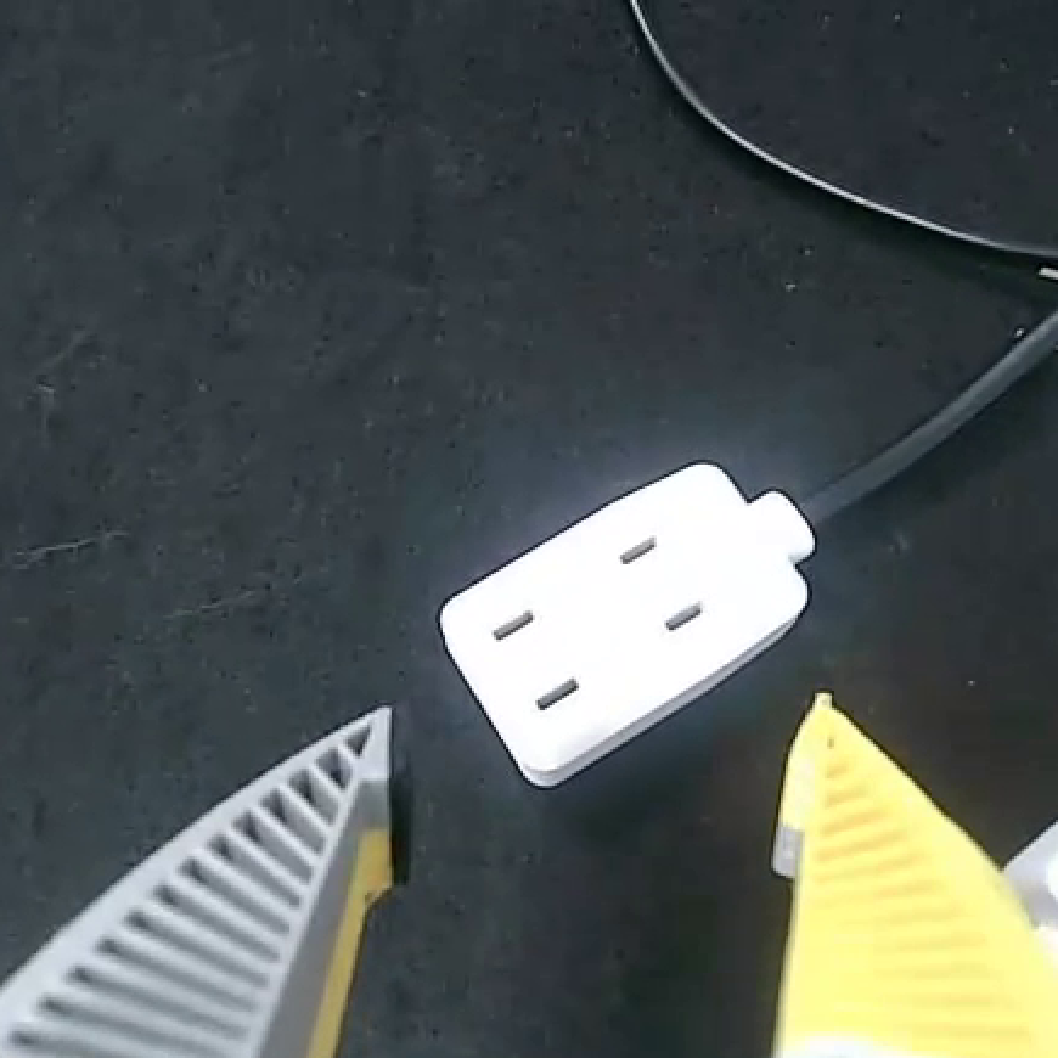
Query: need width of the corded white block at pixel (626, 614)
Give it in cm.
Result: I'd estimate 3.1cm.
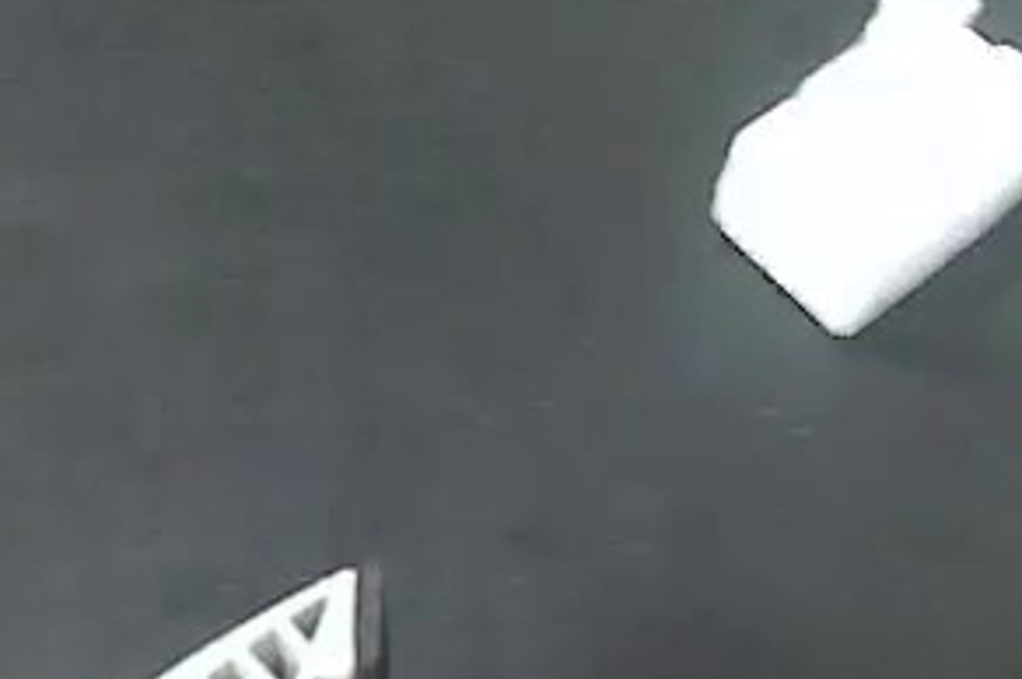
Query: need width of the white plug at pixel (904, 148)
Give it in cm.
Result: I'd estimate 5.1cm.
